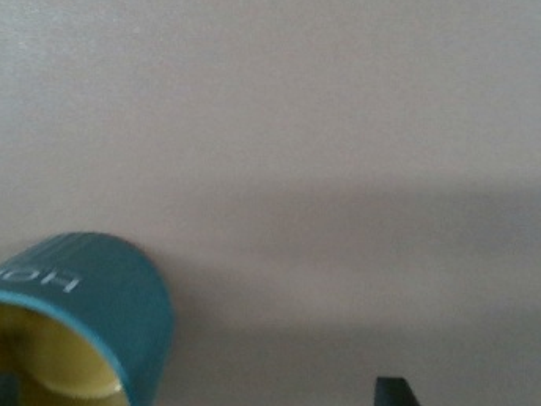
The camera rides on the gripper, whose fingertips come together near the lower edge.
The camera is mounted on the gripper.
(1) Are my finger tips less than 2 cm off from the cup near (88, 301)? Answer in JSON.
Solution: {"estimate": false}
